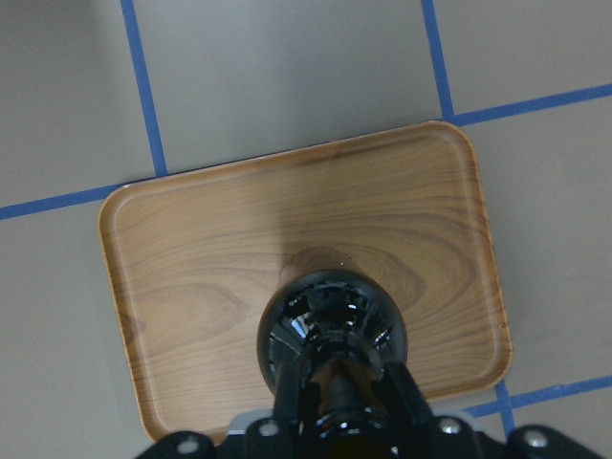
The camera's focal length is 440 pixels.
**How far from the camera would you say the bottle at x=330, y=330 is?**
18.5 cm

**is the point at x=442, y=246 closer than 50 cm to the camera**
yes

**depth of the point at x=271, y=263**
36.8 cm

